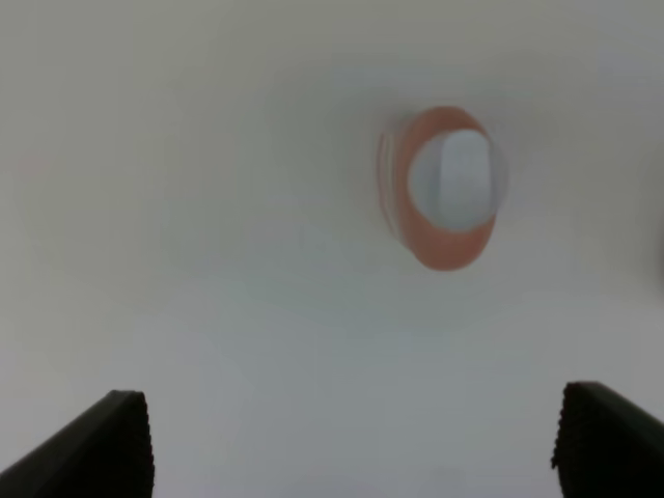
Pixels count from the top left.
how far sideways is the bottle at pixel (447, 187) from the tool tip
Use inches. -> 1.1in to the right.
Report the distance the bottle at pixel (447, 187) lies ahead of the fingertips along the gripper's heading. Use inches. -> 2.4in.
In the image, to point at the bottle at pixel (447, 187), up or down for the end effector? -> Up.
